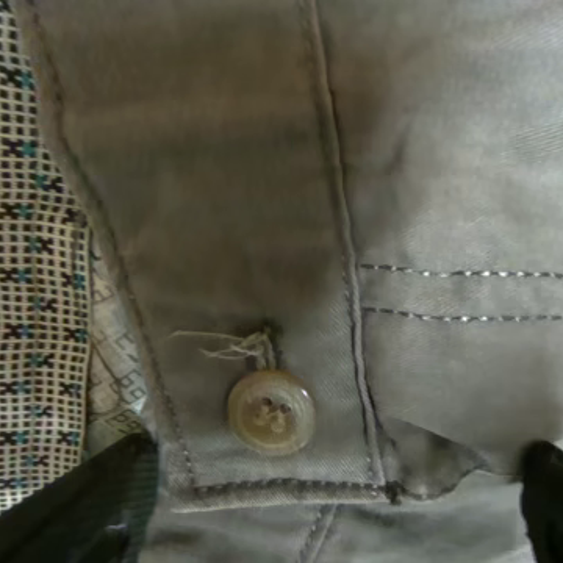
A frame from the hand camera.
**Question:** Based on the wrist camera, what up or down move of the end effector aligns it with the grey cloth located at (499, 190)? (Unit: centimeters) Use signs: + is up.
**Answer:** 4.8

**Question:** Looking at the wrist feed, should the fingers be moved up or down to point at the button?
**Answer:** up

**Question:** Does the grey cloth located at (499, 190) appear on the right-hand side relative to the gripper?
**Answer:** Yes.

**Question:** Depth to the grey cloth located at (499, 190), please. (Unit: centimeters)
**Answer:** 8.8

